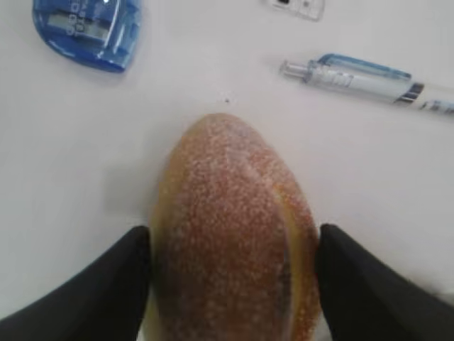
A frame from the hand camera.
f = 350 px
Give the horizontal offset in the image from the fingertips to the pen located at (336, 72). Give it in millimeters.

right: 45mm

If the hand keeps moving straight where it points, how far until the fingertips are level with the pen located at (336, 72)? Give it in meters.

0.055m

